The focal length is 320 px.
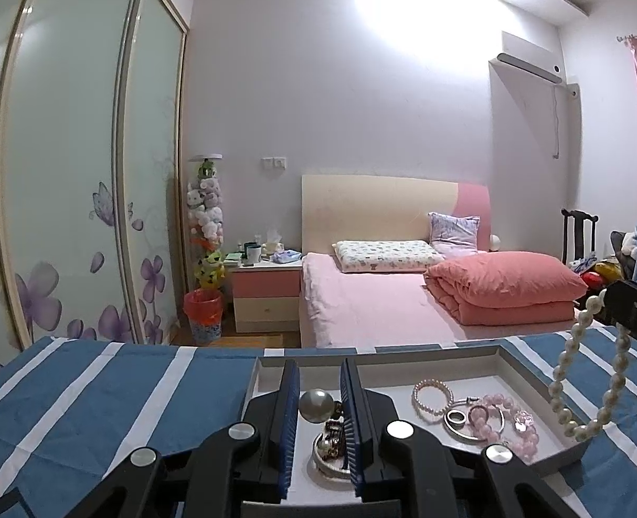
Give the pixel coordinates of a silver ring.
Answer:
(456,418)

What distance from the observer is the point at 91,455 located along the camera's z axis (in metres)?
0.206

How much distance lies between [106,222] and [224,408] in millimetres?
1275

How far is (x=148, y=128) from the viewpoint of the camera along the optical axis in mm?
1545

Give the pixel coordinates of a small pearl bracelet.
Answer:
[431,401]

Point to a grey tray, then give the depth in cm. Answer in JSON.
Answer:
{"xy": [526, 372], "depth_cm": 31.3}

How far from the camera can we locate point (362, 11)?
196.2cm

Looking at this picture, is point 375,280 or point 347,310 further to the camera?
point 375,280

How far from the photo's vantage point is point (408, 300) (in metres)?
1.461

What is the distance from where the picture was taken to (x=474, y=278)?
3.863 feet

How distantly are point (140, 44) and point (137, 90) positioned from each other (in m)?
0.280

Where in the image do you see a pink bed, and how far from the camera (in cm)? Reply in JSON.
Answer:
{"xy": [400, 293], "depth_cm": 154.5}

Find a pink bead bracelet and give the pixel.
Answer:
[512,422]

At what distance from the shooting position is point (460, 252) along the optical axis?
201.3cm

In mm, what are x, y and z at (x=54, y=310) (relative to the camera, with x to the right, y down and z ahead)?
(-903, 153, 825)

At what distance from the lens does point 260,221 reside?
2241 millimetres

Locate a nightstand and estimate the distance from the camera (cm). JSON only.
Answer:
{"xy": [265, 293], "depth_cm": 199.2}

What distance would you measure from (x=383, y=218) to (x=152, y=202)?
4.966 ft

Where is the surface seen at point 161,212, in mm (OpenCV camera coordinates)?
(-964, -303, 1819)

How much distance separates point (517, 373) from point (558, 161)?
3.047m

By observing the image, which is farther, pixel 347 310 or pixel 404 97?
pixel 404 97

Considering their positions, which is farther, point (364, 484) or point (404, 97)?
point (404, 97)

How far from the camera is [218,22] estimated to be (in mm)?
1890
